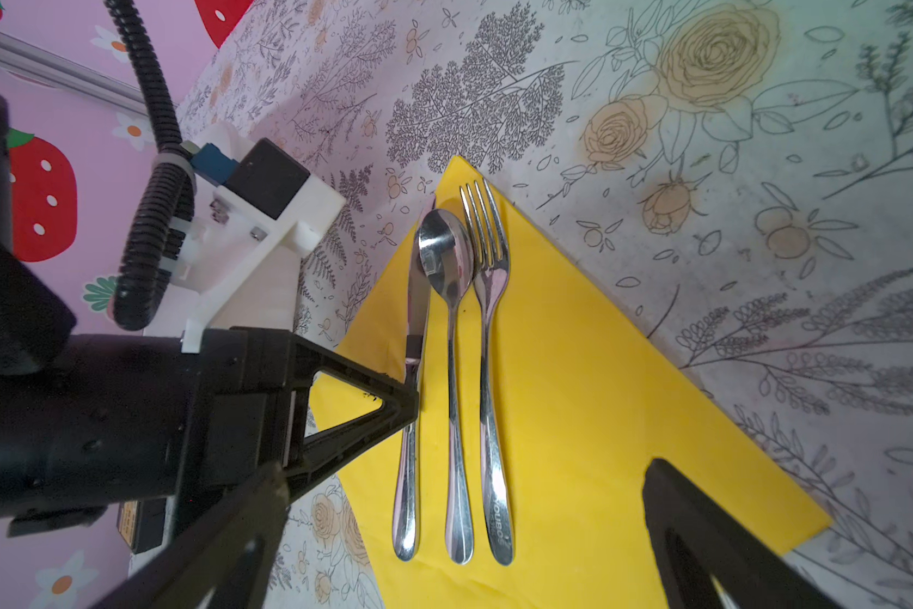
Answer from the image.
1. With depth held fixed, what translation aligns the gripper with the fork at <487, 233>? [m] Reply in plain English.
Relative to where the gripper currently aims, the fork at <487, 233> lies 0.014 m right and 0.020 m up.
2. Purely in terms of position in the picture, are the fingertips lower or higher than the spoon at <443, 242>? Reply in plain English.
The fingertips are lower in the picture.
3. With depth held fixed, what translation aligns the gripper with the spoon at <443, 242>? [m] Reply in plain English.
Relative to where the gripper currently aims, the spoon at <443, 242> lies 0.008 m left and 0.017 m up.
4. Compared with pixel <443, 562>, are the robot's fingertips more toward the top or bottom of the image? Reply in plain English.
The robot's fingertips are nearer the top of the image than pixel <443, 562>.
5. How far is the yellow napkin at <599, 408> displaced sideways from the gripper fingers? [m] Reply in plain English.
The lateral move that lines the hand up with the yellow napkin at <599, 408> is 0.056 m right.
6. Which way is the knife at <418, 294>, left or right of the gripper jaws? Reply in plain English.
To center on the knife at <418, 294>, the arm must translate left.
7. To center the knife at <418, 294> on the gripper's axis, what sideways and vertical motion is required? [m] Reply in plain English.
In the gripper's own frame, pointing the fingers straight at the knife at <418, 294> calls for a shift of 0.025 m left and 0.020 m down.
